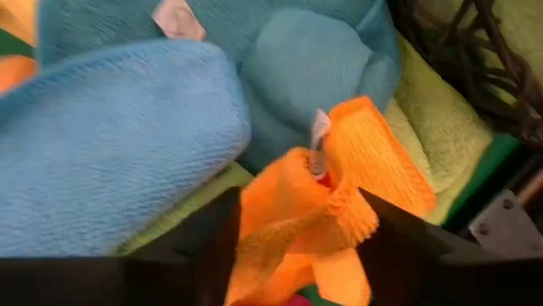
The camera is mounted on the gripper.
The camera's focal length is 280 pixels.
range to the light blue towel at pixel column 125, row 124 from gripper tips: 7.0 centimeters
